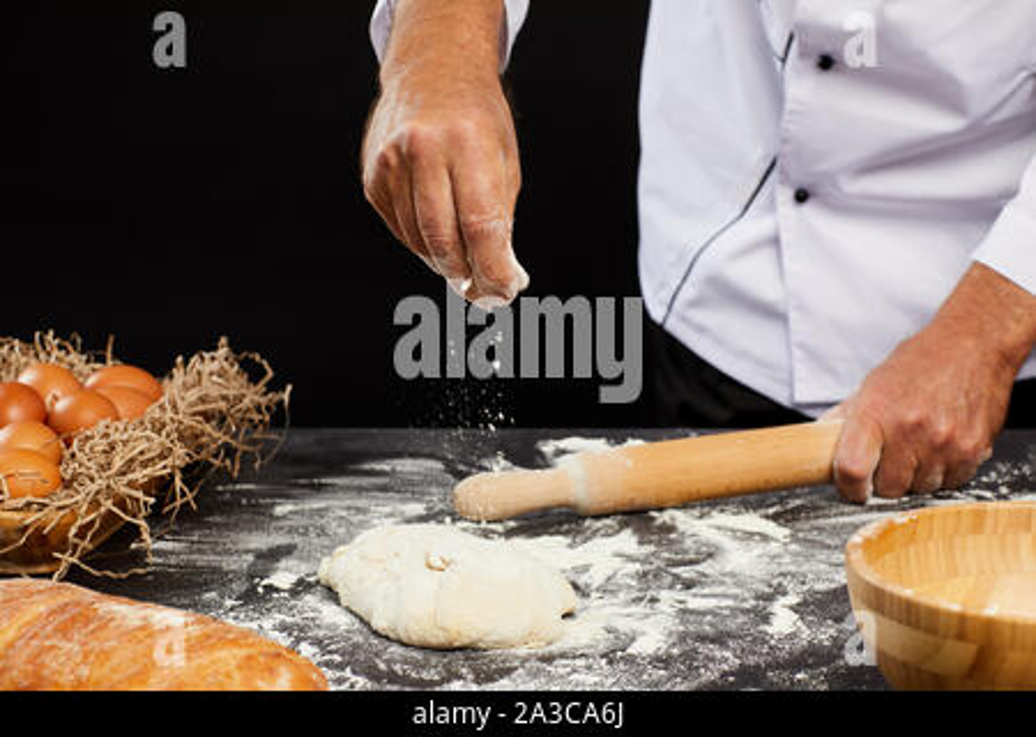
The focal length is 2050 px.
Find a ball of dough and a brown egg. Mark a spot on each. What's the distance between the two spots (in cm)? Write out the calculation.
Ball of dough: at (447, 588), depth ≈ 131.1 cm
Brown egg: at (125, 381), depth ≈ 159.6 cm
Offset across the image ≈ 29.1 cm
Depth offset = 159.6 − 131.1 = 28.5 cm
Total distance = √(offset across the image² + depth offset²) = √(29.1² + 28.5²) = 40.7 cm
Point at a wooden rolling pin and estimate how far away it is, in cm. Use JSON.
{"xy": [657, 475], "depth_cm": 152.9}
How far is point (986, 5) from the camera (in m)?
1.648
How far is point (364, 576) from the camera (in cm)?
134.8
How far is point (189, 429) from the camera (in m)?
1.562
